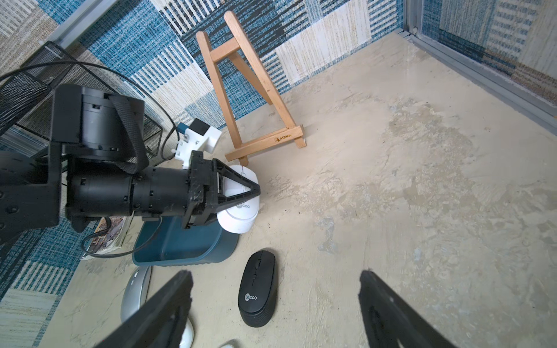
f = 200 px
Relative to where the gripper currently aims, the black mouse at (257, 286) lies 0.028 m to the left and 0.189 m down.
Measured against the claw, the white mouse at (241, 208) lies left.
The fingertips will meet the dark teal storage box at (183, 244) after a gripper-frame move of 0.215 m to the left, 0.254 m down and 0.272 m forward.
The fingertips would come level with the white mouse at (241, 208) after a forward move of 0.176 m.
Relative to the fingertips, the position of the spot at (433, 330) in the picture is lower.
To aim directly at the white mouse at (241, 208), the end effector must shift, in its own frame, down.
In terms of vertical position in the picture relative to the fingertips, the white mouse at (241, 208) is further up.
